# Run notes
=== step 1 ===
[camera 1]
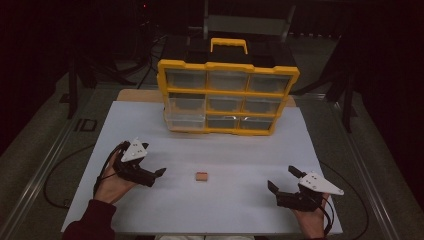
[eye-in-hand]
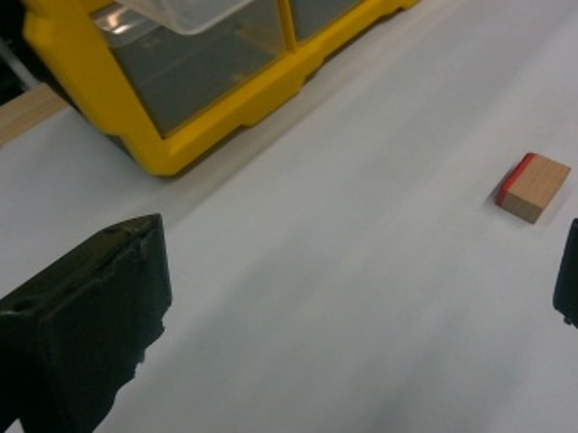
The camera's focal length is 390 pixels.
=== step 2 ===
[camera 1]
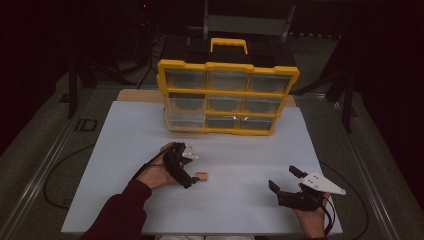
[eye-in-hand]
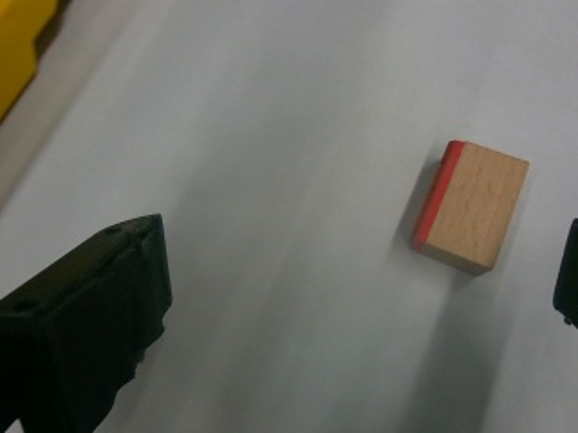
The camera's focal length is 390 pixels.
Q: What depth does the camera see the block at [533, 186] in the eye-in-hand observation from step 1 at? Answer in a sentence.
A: The distance between the lens and the block at [533, 186] in the eye-in-hand observation from step 1 is 21.0 cm.
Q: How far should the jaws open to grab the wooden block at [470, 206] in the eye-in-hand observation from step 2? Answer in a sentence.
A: The wooden block at [470, 206] in the eye-in-hand observation from step 2 has a width of 2.5 cm.
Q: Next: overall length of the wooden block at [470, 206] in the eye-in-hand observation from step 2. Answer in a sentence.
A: The real-world length of the wooden block at [470, 206] in the eye-in-hand observation from step 2 comes to approximately 3.7 cm.
